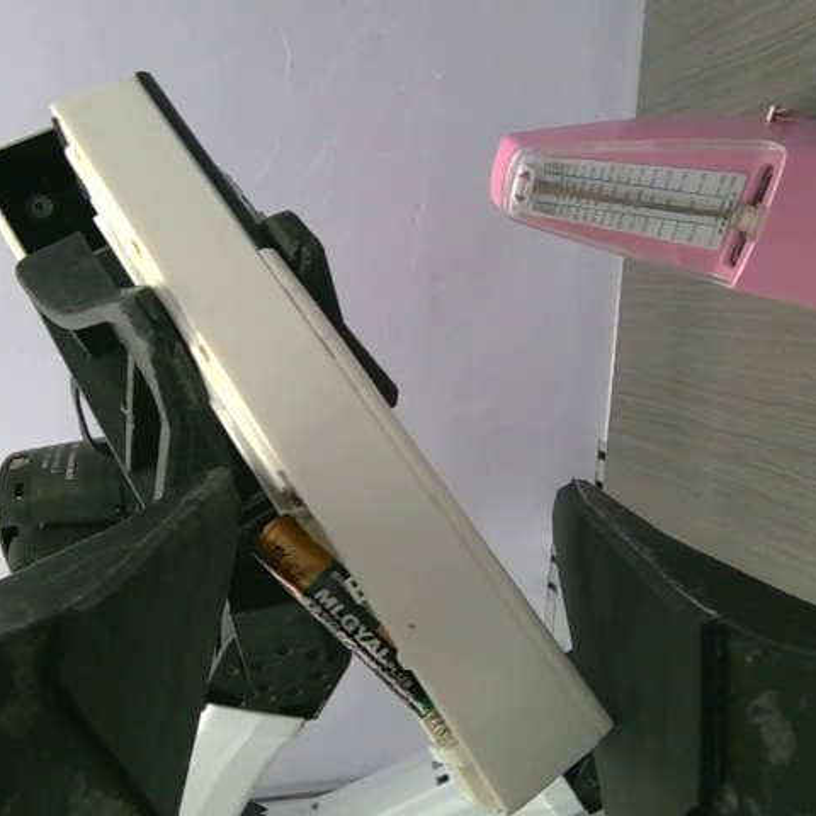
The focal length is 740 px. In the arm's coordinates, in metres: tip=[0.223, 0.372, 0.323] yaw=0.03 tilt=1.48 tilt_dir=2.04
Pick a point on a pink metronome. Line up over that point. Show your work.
Pink metronome: at (742, 199)
Where the gripper would land: right of the picture
Gap right in the picture ≈ -0.164 m
Gap up in the picture ≈ 0.186 m
Picture right, in the arm's axes = (cos(yaw), sin(yaw)) = (cos(0.03), sin(0.03)) = (1.000, 0.030)
Picture up, in the arm's axes = (-sin(yaw), cos(yaw)) = (-0.030, 1.000)
Move = gap right * picture right + gap up * picture up = -0.164 * (1.000, 0.030) + 0.186 * (-0.030, 1.000) = (-0.170, 0.181) m
Goal = tip + move = (0.223, 0.372) + (-0.170, 0.181) = (0.053, 0.553) m
Distance to move = sqrt((-0.170)^2 + 0.181^2) = 0.248 m
Already lined up (within 0.02 m)? 0.248 >= 0.02, so no
